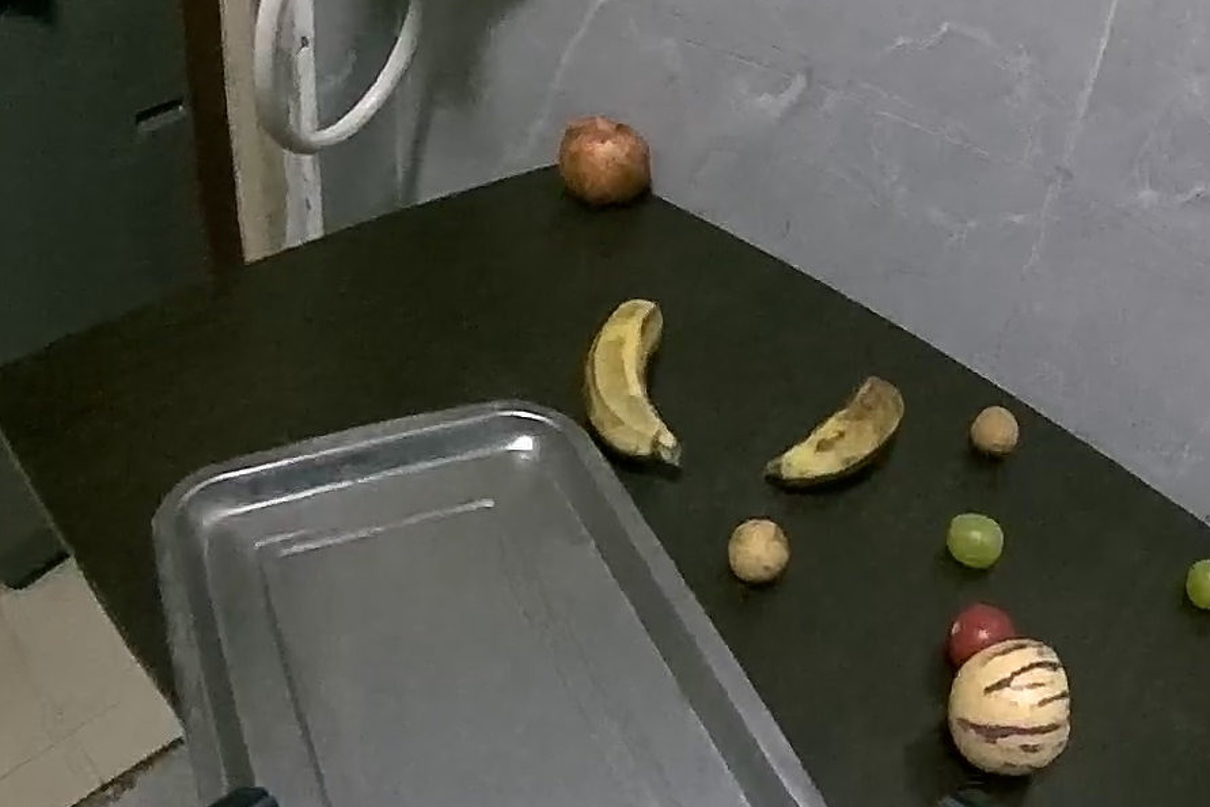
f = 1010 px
Q1. If this photo were rotated 180 degrees, would the striped melon end up left of centre?
A1. yes

Q2. After mirroring the image horizontally, which of the two has the larger x coordinate, the pomegranate or the striped melon?
A2. the pomegranate

Q3. Counting pixel rows from the top of the image, which of the striped melon or the pomegranate has the higher row index?
A3. the striped melon

